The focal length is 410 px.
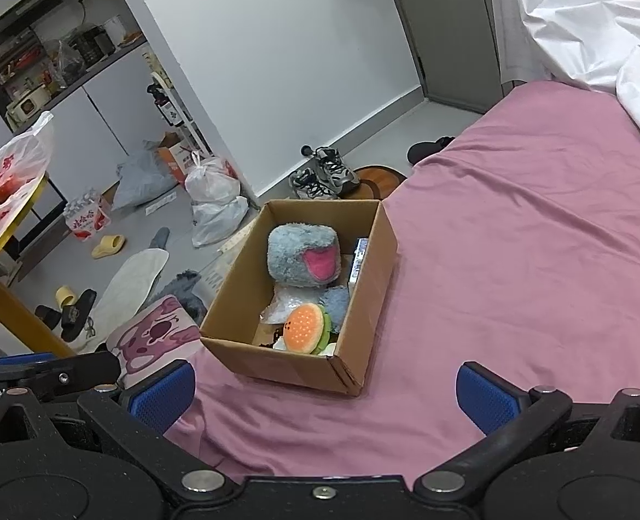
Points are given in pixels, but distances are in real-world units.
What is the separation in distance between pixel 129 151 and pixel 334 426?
232.8cm

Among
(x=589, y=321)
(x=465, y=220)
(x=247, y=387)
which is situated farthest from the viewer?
(x=465, y=220)

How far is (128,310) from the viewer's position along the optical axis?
1.429 metres

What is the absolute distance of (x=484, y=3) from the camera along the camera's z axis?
111.8 centimetres

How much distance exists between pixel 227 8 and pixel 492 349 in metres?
1.289

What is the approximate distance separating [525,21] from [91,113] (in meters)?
2.251

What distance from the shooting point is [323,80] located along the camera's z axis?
1451mm

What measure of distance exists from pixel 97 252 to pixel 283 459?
1850mm

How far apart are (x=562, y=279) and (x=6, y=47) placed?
301.4cm

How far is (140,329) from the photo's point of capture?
1.180m

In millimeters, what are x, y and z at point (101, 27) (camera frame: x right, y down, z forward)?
(-1382, -1477, 2005)

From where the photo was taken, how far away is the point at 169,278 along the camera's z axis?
4.835ft

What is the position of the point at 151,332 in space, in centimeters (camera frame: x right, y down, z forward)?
(-51.1, 21.8, 115.7)

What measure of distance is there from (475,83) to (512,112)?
97.8 cm

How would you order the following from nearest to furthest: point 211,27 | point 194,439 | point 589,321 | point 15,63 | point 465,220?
point 589,321
point 194,439
point 465,220
point 211,27
point 15,63

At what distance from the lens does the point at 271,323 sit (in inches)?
18.60

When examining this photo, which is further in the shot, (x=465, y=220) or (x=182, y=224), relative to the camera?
(x=182, y=224)

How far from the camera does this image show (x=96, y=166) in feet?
7.088

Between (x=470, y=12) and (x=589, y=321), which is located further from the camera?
(x=470, y=12)

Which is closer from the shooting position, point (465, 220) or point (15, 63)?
point (465, 220)

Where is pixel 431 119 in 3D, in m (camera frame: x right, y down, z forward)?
(0.465, -0.590, 1.601)

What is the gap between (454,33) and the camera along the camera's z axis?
1.337m

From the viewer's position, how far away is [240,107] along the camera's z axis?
133.6 centimetres
